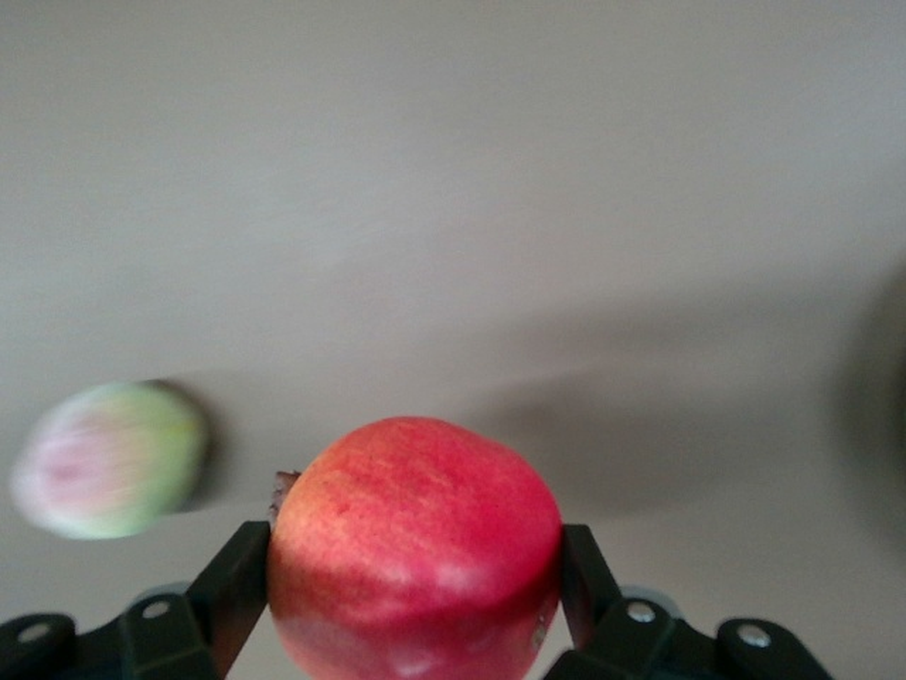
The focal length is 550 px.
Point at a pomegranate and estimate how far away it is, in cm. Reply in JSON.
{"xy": [414, 553], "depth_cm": 12.3}
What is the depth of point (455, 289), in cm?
29.3
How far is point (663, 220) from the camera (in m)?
0.278
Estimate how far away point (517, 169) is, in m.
0.281
